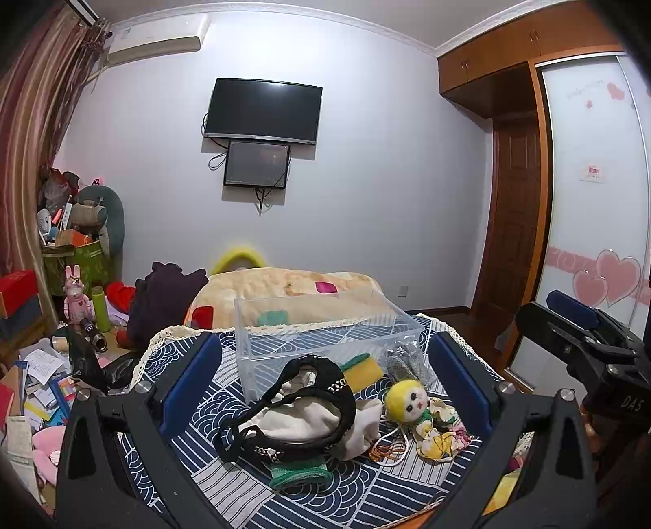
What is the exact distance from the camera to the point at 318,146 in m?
1.564

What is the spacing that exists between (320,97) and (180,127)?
3.152ft

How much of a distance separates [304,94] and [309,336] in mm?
1572

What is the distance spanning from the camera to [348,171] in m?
1.663

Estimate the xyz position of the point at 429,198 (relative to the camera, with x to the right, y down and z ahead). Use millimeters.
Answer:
(854, -534, 1891)

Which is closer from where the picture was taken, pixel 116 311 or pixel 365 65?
pixel 116 311

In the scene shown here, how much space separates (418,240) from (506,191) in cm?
104.1

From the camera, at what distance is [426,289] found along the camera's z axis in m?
2.113

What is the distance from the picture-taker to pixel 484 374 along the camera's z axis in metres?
0.073

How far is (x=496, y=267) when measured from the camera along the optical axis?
1.952 metres

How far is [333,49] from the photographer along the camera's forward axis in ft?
4.539

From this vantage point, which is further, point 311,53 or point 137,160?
point 311,53

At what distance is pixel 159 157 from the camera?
1.280 m

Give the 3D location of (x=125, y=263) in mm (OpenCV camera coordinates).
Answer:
(-1428, -1, 1360)

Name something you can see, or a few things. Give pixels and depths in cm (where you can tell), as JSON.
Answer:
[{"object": "white cloth", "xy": [301, 423], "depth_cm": 18.3}, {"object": "black headband", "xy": [317, 407], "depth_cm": 18.2}, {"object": "yellow sponge", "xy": [361, 368], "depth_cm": 23.2}, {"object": "yellow-headed doll", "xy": [411, 402], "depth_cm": 21.9}, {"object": "clear bag", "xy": [404, 366]}, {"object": "blanket-covered bed", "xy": [284, 293]}]

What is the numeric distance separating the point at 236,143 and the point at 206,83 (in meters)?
0.561

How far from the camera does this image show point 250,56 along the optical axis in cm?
125.3
